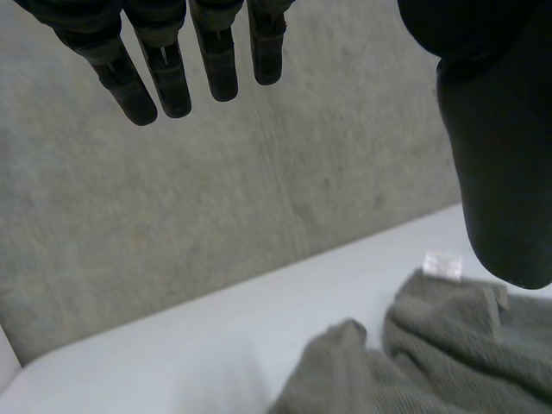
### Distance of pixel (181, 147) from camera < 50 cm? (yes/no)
no

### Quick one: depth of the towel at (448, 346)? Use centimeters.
It's about 36.0 cm away.

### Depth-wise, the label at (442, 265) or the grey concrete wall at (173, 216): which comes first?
The label is nearer the lens.

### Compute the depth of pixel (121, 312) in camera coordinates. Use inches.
Depth: 25.8 in.

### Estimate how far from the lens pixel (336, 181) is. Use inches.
The camera is 28.9 in from pixel (336, 181).

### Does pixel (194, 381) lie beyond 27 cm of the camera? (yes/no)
yes

